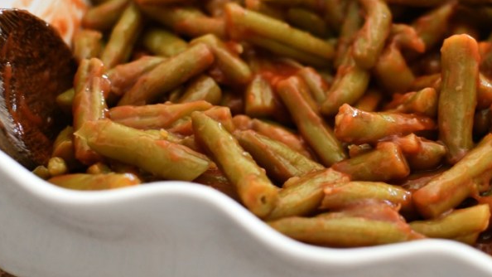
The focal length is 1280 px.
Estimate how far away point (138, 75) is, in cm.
46.8
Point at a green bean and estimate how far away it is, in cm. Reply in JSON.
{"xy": [344, 230], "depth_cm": 38.7}
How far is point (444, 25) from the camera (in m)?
0.487
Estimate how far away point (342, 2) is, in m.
0.506
